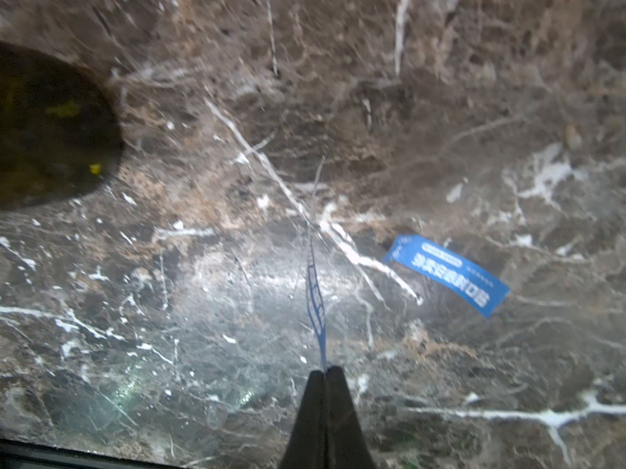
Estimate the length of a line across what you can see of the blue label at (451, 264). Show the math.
True span ~ 2.0 cm
Edge pixels: (441, 283), (458, 254)
Span in the image = sqrt((458 - 441)**2 + (283 - 254)**2) = 34 px
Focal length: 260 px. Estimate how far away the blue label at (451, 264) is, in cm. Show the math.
Depth = focal length * true span / span in the image = 260 * 2.0 / 34 = 15.3 cm
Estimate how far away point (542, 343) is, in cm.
16.9
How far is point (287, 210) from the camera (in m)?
0.16
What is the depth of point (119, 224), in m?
0.18
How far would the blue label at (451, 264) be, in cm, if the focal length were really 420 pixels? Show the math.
Depth = focal length * true span / span in the image = 420 * 2.0 / 34 = 24.7 cm
